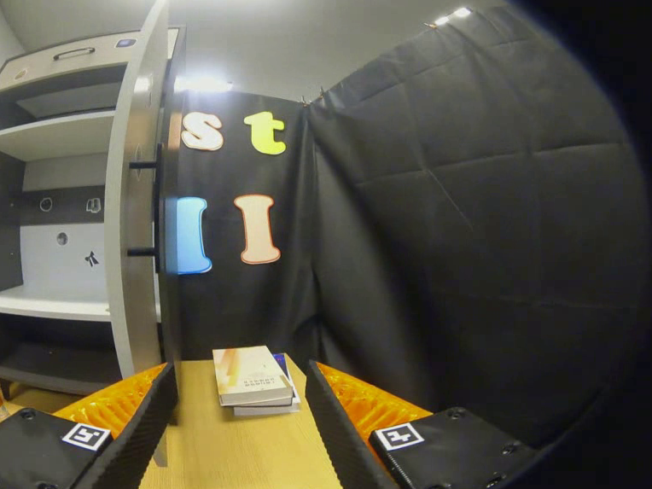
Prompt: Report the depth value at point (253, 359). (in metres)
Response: 0.69 m

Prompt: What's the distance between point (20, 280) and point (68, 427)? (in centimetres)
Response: 87 cm

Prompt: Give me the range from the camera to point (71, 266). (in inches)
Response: 20 in

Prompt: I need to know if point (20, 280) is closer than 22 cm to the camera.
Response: no

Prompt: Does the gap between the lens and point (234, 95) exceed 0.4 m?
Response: yes

